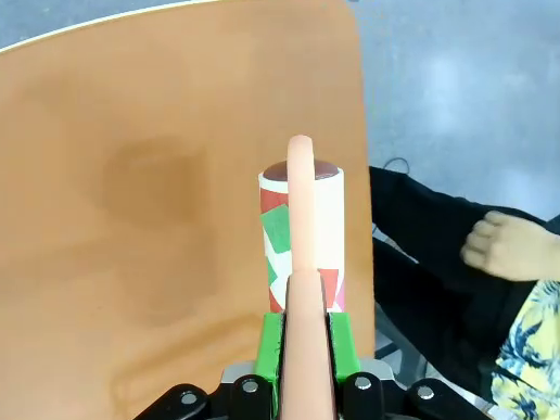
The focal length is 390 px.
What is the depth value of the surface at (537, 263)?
42.6 cm or so.
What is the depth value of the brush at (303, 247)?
14.7 cm or so.
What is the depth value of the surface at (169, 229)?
27.0 cm or so.
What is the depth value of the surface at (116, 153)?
23.8 cm or so.
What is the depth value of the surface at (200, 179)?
27.2 cm or so.
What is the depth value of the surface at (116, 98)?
22.8 cm or so.
